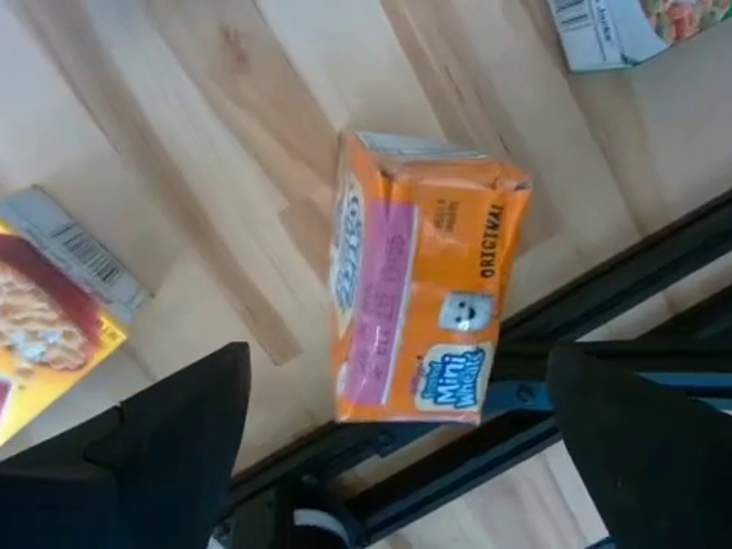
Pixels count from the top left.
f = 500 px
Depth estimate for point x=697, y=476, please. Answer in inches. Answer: About 2.6 in from the camera.
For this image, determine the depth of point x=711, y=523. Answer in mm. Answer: It's 65 mm away.
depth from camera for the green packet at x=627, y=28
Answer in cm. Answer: 18.8 cm from the camera.
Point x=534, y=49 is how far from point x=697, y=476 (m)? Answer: Roughly 0.210 m in a straight line.
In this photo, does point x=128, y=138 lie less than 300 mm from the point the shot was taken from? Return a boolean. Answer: true
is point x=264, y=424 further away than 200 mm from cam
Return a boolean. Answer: true
